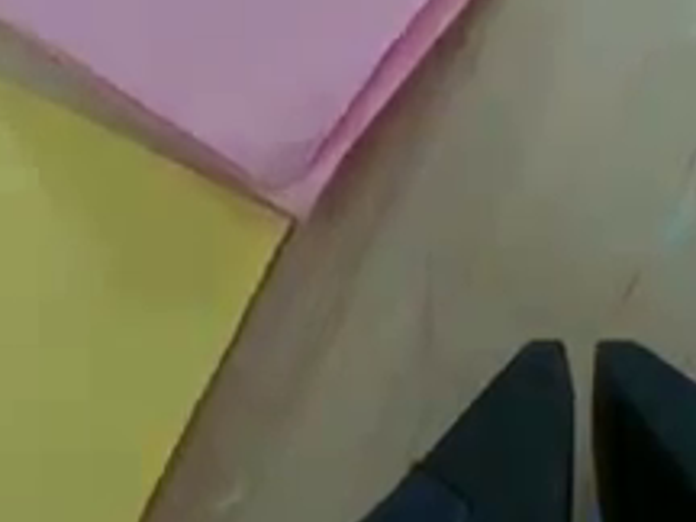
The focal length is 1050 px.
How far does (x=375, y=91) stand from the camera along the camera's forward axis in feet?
0.40

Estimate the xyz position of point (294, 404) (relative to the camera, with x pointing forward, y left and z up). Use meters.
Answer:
(0.120, 0.006, -0.016)

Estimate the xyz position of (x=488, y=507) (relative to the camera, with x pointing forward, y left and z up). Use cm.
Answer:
(6.9, -0.9, -1.6)

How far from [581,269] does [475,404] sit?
3.3 centimetres

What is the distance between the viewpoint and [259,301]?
0.12 metres

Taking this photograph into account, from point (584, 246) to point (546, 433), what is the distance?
0.04 m

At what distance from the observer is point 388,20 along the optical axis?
121 mm

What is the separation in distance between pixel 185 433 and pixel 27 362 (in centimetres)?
2.1

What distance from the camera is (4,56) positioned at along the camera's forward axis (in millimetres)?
130

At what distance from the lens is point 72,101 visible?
12.8 cm

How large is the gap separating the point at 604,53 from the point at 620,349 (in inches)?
1.43

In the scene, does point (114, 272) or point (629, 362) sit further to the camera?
point (114, 272)

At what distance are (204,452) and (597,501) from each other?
0.05 meters

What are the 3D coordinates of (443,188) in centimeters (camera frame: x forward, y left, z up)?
(11.9, -1.1, 0.8)

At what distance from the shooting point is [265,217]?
0.402 ft

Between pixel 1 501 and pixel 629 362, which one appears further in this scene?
pixel 1 501

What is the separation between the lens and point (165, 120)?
4.93 inches

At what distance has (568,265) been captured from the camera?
0.12 m

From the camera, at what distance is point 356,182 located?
0.12 metres
